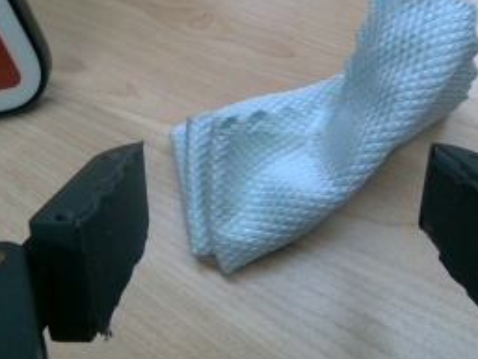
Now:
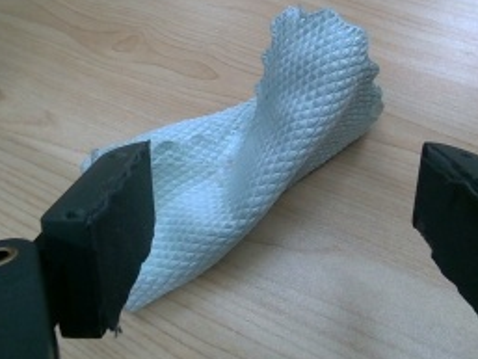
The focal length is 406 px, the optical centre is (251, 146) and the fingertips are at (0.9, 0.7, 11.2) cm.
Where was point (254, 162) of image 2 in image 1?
[354, 133]
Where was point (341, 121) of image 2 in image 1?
[439, 97]
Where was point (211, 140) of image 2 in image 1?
[299, 113]
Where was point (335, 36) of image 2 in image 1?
[445, 10]
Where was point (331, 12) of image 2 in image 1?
out of view
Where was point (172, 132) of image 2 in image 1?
[258, 105]
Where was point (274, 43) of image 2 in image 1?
[371, 19]
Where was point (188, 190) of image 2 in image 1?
[280, 159]
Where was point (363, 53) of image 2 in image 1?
[471, 28]
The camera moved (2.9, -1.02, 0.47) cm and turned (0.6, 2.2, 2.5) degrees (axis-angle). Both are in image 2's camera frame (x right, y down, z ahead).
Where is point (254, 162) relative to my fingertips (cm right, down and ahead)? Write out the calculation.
Match in image 1: (354, 133)
Lens distortion: small
With the camera's turn undone = (354, 133) rotated by (-0.6, -2.2, -2.5) degrees = (337, 133)
Shift in x = 337 - 254 = 83 px
Pixels from centre = 337 - 251 = 86 px
Depth = (focal length * move right - pixels from centre * move ahead) / shift = (406 * 2.9 - 86 * 0.47) / 83 = (1177.4 - 40.42) / 83 = 1136.98 / 83 = 13.7 cm
Right of the camera = (x - centre x) * depth / focal length = (254 - 251) * 13.7 / 406 = 0.1 cm
Down from the camera = (y - centre y) * depth / focal length = (162 - 146) * 13.7 / 406 = 0.5 cm
From the fingertips = (right, down, depth) - fingertips = (0.1, 0.5, 13.7) - (0.9, 0.7, 11.2) = (-0.8, -0.2, 2.5) cm
Would closing now pinch that exact spot? no
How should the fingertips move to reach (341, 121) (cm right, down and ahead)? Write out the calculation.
Match in image 1: (439, 97)
Lens distortion: small
With the camera's turn undone = (439, 97) rotated by (-0.6, -2.2, -2.5) degrees = (418, 94)
Shift in x = 418 - 341 = 77 px
Pixels from centre = 418 - 251 = 167 px
Depth = (focal length * move right - pixels from centre * move ahead) / shift = (406 * 2.9 - 167 * 0.47) / 77 = (1177.4 - 78.49) / 77 = 1098.91 / 77 = 14.3 cm
Right of the camera = (x - centre x) * depth / focal length = (341 - 251) * 14.3 / 406 = 3.2 cm
Down from the camera = (y - centre y) * depth / focal length = (121 - 146) * 14.3 / 406 = -0.9 cm
From the fingertips = (right, down, depth) - fingertips = (3.2, -0.9, 14.3) - (0.9, 0.7, 11.2) = (2.3, -1.6, 3.1) cm
Would closing now pinch that exact spot? no
